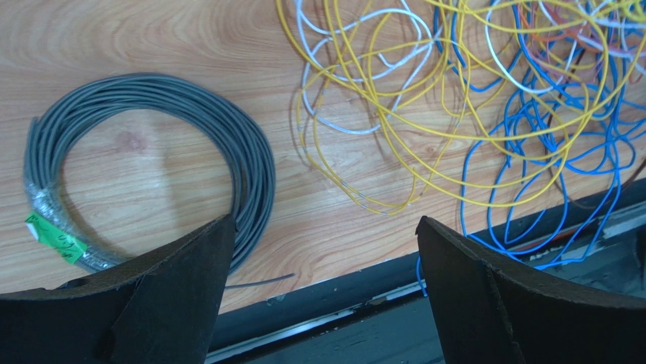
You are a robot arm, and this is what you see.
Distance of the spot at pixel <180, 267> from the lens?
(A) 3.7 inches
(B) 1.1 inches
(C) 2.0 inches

A

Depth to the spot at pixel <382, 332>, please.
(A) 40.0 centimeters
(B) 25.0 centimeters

B

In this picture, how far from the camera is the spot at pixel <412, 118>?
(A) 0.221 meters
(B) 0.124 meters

A

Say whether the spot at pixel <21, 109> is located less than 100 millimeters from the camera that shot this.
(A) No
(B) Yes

A

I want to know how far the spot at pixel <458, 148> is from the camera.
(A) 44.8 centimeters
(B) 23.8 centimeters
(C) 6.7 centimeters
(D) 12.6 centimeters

B

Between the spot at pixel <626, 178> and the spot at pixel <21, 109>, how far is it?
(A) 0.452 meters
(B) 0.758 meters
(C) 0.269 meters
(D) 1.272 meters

A

